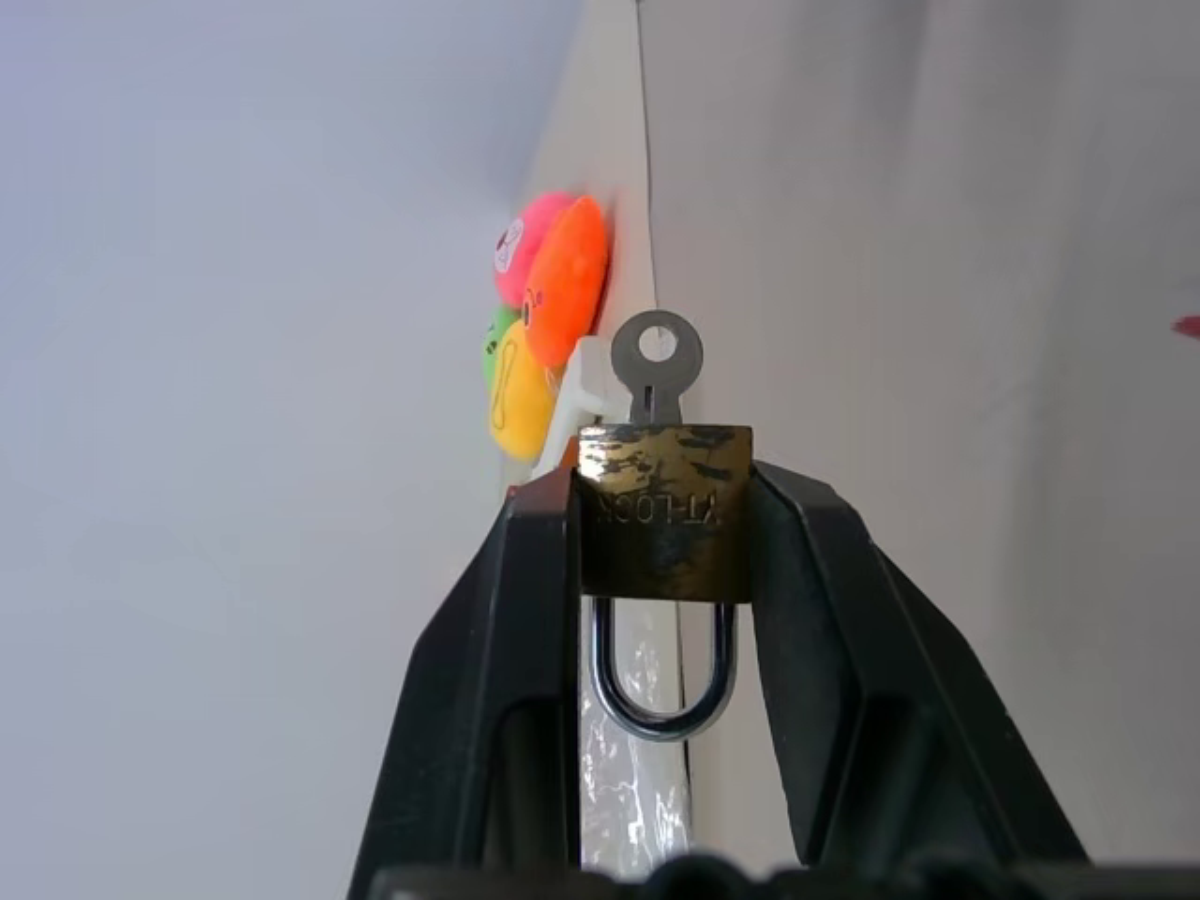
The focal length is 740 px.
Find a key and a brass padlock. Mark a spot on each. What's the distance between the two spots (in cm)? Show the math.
Key: pixel (657, 357), depth ≈ 10.0 cm
Brass padlock: pixel (666, 509), depth ≈ 9.4 cm
Offset in the image plane ≈ 2.0 cm
Depth offset = 10.0 - 9.4 = 0.6 cm
Total distance = sqrt(offset in the image plane^2 + depth offset^2) = sqrt(2.0^2 + 0.6^2) = 2.1 cm
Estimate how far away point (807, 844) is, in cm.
7.1
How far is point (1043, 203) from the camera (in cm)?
15.0
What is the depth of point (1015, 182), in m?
0.16
